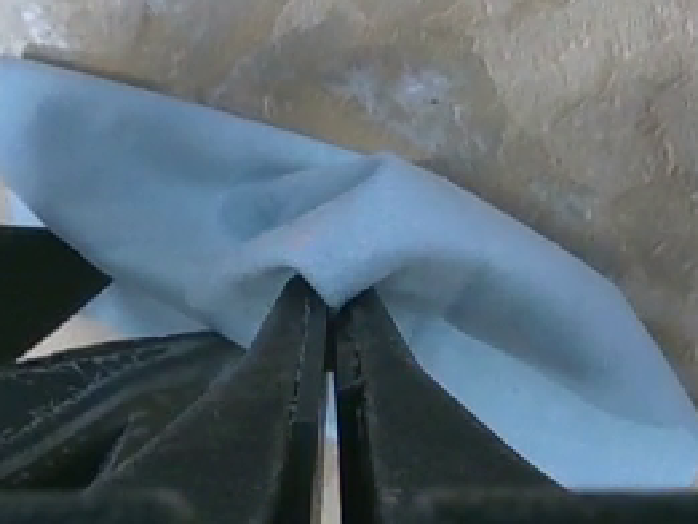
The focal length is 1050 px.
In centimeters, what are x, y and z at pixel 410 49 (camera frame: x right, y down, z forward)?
(0.9, -3.2, 15.8)

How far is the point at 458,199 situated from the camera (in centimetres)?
14.3

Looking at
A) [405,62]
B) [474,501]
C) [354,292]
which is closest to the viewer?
[474,501]

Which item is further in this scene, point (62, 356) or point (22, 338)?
point (22, 338)

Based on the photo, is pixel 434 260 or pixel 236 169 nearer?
pixel 434 260

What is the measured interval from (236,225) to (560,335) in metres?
0.054

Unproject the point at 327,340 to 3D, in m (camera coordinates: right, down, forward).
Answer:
(-0.002, 0.009, 0.123)

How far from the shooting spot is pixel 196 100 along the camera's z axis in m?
0.179

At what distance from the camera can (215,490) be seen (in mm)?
80

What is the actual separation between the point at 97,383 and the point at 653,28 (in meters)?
0.091

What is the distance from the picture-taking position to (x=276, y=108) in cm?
17.3

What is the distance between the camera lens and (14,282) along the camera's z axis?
0.589 feet

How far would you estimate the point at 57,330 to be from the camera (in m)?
0.193

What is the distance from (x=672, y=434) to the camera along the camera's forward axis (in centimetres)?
16.4

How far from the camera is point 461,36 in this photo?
0.505ft

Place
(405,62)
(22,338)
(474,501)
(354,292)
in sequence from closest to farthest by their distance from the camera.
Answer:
(474,501), (354,292), (405,62), (22,338)

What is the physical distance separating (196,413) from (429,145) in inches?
3.04

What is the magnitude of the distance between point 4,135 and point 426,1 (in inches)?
3.20

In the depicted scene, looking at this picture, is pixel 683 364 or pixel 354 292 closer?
pixel 354 292

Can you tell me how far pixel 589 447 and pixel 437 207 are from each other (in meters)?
0.054

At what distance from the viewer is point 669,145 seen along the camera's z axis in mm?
148

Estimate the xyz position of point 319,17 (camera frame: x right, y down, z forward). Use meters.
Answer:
(-0.005, -0.038, 0.162)
